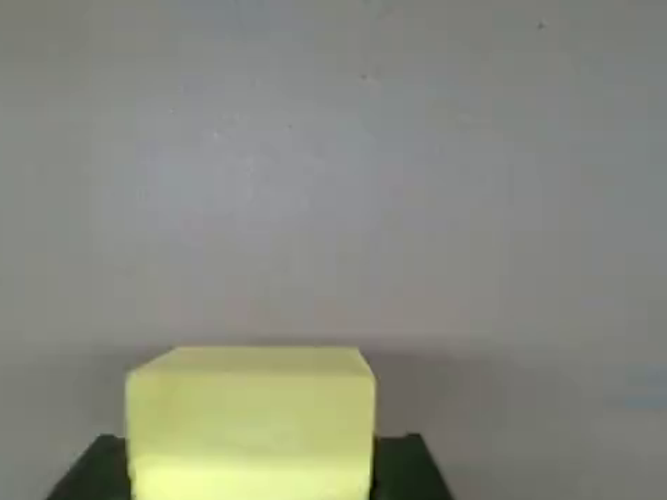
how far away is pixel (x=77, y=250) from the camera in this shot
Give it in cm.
around 19.7 centimetres
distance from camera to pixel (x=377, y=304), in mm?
around 205 millimetres
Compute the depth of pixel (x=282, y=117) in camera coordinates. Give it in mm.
around 205 millimetres
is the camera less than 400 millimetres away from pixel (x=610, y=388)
yes
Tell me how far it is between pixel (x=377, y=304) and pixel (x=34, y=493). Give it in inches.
around 5.9 inches
